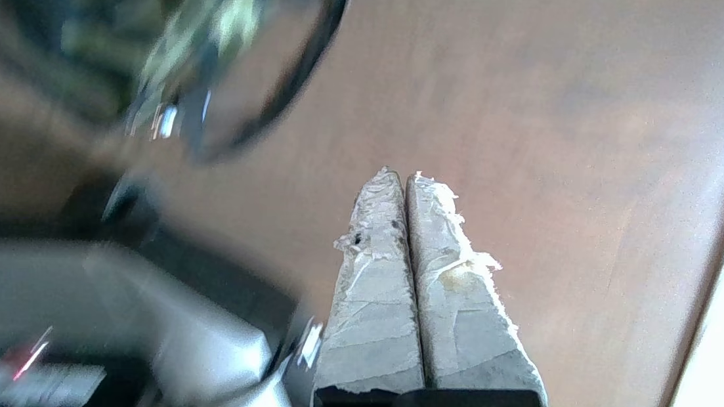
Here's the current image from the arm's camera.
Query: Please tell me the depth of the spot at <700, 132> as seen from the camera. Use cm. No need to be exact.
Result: roughly 52 centimeters
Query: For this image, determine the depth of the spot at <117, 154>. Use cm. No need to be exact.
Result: roughly 56 centimeters
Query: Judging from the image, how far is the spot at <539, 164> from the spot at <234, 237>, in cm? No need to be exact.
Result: roughly 42 centimeters
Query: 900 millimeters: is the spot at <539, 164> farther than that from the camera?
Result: no
